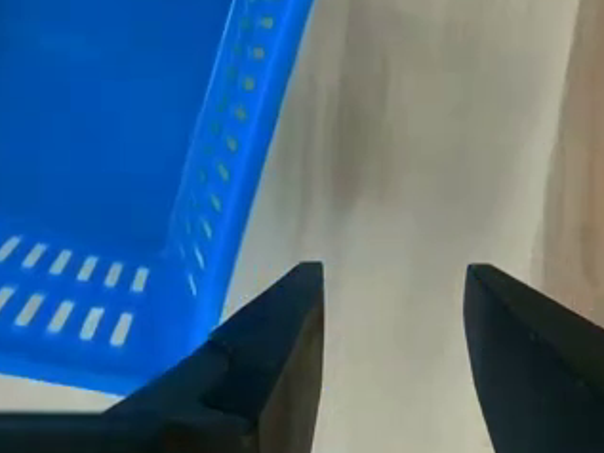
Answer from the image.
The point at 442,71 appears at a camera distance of 7.5 inches.
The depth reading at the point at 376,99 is 7.5 inches.
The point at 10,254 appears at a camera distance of 6.9 inches.
